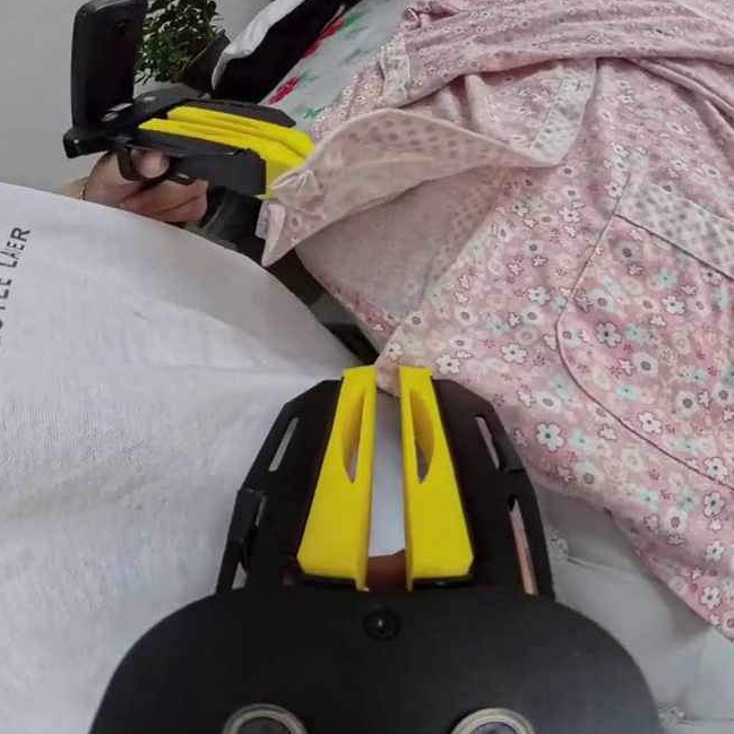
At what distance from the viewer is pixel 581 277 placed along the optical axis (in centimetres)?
14.7

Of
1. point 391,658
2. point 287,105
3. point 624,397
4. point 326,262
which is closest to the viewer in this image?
point 391,658

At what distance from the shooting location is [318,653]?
0.038 meters

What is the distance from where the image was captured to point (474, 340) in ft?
0.568

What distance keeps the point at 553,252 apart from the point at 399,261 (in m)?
0.102

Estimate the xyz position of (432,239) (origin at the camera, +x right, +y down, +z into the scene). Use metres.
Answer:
(0.044, -0.086, 0.203)

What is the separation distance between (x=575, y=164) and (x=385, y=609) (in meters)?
0.247

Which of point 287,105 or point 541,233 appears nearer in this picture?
point 541,233

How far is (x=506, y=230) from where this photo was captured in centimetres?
17.3

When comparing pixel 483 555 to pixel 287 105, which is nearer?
pixel 483 555

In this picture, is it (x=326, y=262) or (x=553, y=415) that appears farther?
(x=326, y=262)

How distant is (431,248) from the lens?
20.2cm

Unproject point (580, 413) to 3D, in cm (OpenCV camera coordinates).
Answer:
(10.3, 2.2, 13.3)

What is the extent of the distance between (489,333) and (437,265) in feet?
0.192

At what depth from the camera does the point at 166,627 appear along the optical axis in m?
0.039

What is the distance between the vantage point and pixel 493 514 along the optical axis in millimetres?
65

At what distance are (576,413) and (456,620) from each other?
12.7cm

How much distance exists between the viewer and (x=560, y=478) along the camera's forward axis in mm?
129

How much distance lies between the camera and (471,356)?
17.2 cm

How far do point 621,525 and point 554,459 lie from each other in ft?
0.157

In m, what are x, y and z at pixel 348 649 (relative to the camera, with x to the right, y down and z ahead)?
(-0.003, 0.045, 0.039)

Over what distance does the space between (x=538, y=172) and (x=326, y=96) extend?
35.9 cm

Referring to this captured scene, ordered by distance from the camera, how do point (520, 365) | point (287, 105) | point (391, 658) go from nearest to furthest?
point (391, 658) → point (520, 365) → point (287, 105)
